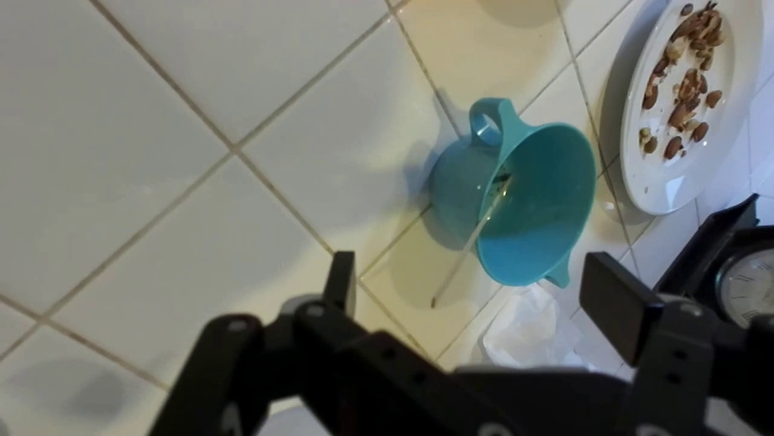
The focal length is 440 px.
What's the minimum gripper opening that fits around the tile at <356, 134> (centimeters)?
10.5 cm.
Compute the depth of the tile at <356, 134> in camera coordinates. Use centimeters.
24.6 cm.
